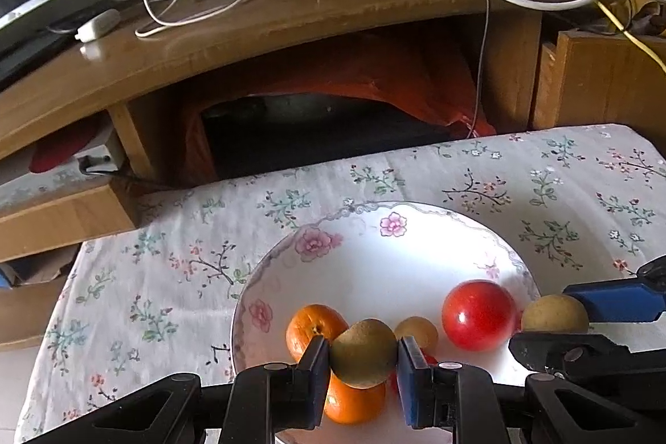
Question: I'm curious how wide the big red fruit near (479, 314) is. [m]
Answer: 0.041

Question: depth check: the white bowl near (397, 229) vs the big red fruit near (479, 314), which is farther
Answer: white bowl

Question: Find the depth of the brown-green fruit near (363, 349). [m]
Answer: 0.136

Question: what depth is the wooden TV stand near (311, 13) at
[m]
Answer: 0.293

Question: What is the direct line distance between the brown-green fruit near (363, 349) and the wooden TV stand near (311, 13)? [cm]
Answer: 27.0

